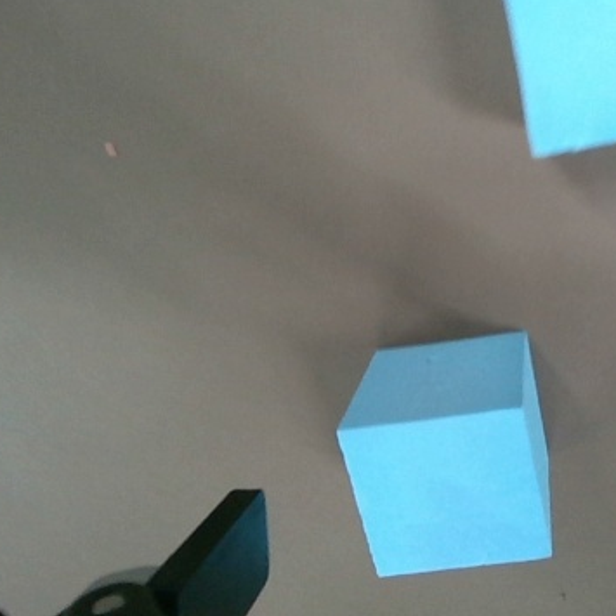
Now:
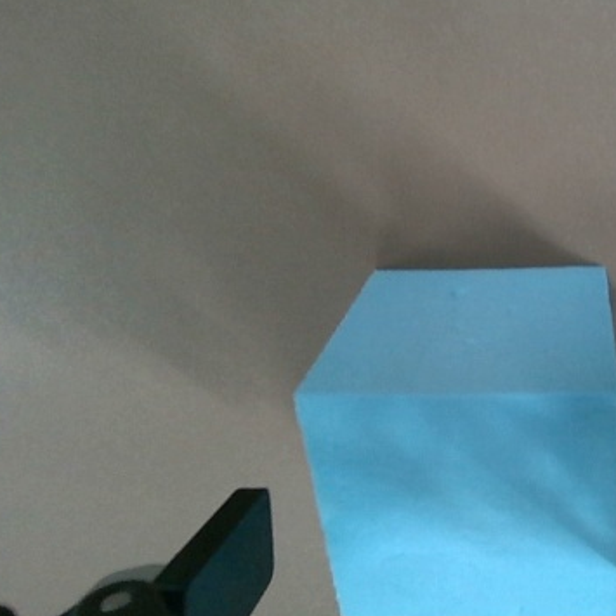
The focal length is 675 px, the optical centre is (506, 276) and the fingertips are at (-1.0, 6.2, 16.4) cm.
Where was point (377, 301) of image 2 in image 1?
[380, 369]
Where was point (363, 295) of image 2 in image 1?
[371, 366]
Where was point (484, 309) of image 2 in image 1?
[447, 367]
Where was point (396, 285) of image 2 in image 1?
[391, 358]
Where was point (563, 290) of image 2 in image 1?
[496, 349]
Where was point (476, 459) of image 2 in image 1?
[447, 458]
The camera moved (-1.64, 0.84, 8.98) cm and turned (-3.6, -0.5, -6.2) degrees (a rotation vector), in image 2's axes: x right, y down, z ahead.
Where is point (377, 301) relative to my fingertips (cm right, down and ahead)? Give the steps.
Same point in image 1: (380, 369)
Lens distortion: small, but the parallax is too slight for a reliable depth
Depth by eye ~ 15.8 cm
Right of the camera = (x - centre x) * depth / focal length = (377 - 506) * 15.8 / 675 = -3.0 cm
Down from the camera = (y - centre y) * depth / focal length = (301 - 276) * 15.8 / 675 = 0.6 cm
From the fingertips = (right, down, depth) - fingertips = (-3.0, 0.6, 15.8) - (-1.0, 6.2, 16.4) = (-2.0, -5.6, -0.6) cm
Between the fingers? no
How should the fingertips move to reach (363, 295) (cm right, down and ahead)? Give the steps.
Same point in image 1: (371, 366)
Lens distortion: small, but the parallax is too slight for a reliable depth
Depth by eye ~ 16.1 cm
Right of the camera = (x - centre x) * depth / focal length = (363 - 506) * 16.1 / 675 = -3.4 cm
Down from the camera = (y - centre y) * depth / focal length = (295 - 276) * 16.1 / 675 = 0.5 cm
From the fingertips = (right, down, depth) - fingertips = (-3.4, 0.5, 16.1) - (-1.0, 6.2, 16.4) = (-2.4, -5.7, -0.3) cm
Between the fingers? no
